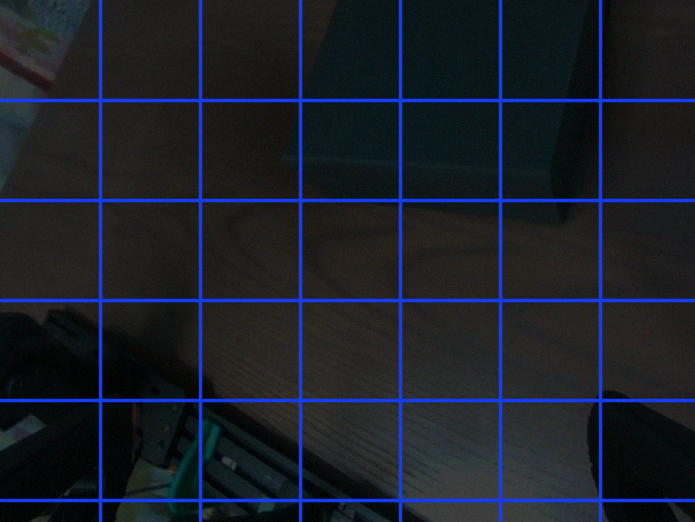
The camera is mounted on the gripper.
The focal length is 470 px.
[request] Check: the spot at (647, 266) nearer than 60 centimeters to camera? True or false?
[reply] True.
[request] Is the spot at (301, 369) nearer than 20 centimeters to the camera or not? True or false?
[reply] False.
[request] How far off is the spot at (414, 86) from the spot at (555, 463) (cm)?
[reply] 26.6 centimeters.
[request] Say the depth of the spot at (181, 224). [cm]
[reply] 55.0 centimeters.
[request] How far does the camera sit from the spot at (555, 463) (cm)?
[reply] 29.5 centimeters.
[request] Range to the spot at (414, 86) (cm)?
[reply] 32.6 centimeters.
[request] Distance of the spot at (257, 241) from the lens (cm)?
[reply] 48.1 centimeters.
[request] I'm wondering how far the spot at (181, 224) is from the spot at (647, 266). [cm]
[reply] 46.4 centimeters.
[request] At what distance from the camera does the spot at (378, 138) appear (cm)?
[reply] 32.9 centimeters.
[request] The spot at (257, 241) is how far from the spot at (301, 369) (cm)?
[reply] 14.3 centimeters.
